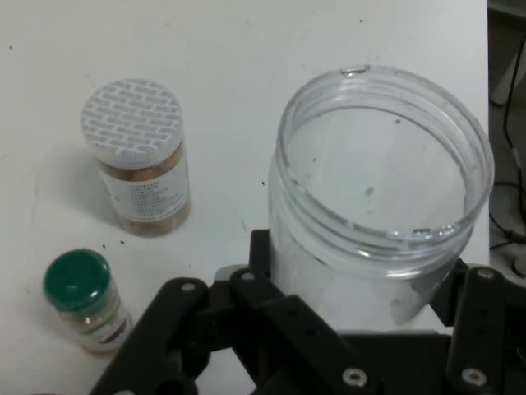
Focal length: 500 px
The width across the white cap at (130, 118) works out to 0.06 m.
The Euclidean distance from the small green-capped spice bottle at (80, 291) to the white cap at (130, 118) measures 0.11 m.
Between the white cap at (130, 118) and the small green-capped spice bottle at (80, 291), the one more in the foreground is the small green-capped spice bottle.
